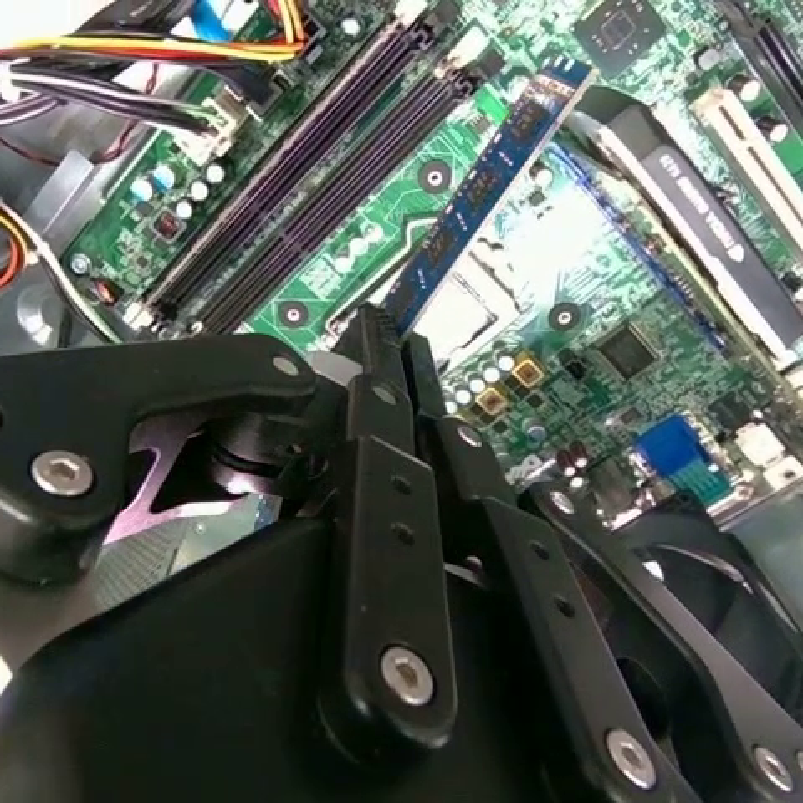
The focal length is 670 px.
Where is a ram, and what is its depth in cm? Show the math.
Pixel: (494, 186)
Endpoints: (391, 314), (574, 62)
Apparent size = √((574 − 391)² + (314 − 62)²) = 311 px
True size ≈ 7.2 cm
Distance = focal length × true size / apparent size = 670 × 7.2 / 311 = 15.5 cm
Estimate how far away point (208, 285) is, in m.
0.253
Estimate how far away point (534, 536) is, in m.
0.099
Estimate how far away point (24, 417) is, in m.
0.078
